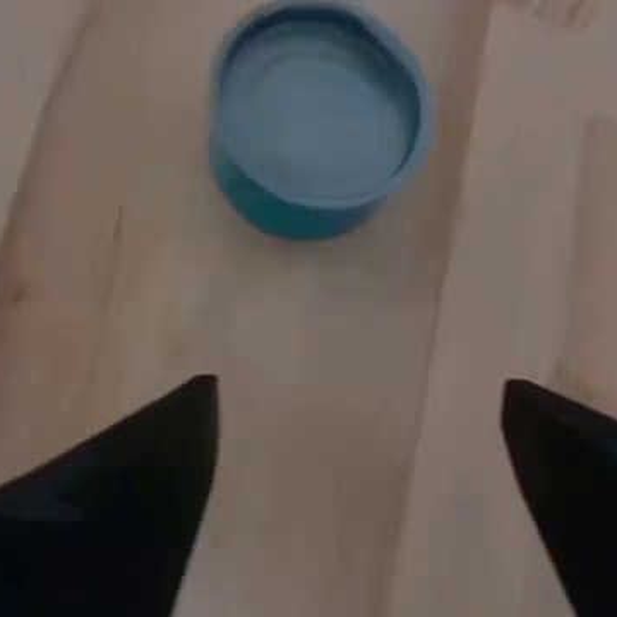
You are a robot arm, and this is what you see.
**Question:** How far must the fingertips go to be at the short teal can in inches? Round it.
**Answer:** Distance is 4 in.

